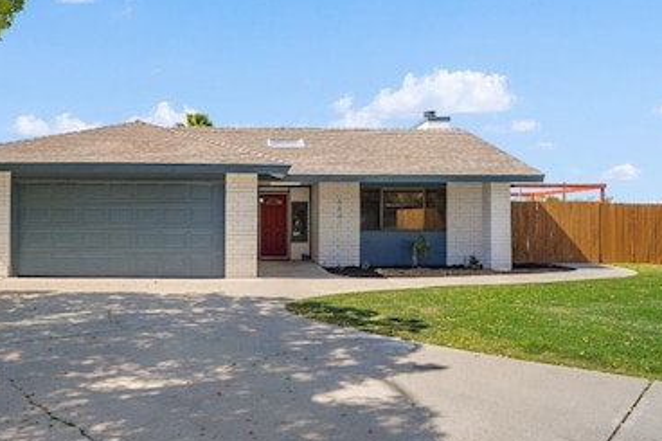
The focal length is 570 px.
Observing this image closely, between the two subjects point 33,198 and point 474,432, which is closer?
point 474,432

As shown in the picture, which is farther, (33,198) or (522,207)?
(522,207)

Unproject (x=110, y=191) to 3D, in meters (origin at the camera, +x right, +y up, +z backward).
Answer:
(-5.36, 0.70, -13.16)

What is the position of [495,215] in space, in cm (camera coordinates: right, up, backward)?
(473, 15, -1756)

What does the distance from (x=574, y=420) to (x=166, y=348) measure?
4068 millimetres

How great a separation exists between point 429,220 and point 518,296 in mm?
6615

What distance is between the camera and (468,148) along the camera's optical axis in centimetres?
1916

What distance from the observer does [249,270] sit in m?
13.5

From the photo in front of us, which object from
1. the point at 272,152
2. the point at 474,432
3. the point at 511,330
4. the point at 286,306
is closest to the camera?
the point at 474,432

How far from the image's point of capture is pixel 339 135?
20.0 meters

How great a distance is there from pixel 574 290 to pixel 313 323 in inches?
266

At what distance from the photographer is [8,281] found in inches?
465

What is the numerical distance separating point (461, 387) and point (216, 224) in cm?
935

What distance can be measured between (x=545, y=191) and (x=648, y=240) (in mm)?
4111

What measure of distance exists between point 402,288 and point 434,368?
6578mm

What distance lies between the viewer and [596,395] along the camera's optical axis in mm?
5103

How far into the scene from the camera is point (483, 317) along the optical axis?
8.73 metres

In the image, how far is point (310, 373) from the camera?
5.41m

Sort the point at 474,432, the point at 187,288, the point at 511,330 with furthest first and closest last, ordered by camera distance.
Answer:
the point at 187,288, the point at 511,330, the point at 474,432

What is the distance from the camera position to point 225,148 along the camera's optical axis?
564 inches

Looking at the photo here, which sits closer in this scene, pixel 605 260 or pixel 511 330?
pixel 511 330

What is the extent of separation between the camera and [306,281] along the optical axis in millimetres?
13116

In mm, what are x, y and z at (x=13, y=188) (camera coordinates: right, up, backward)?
(-7648, 787, -12736)
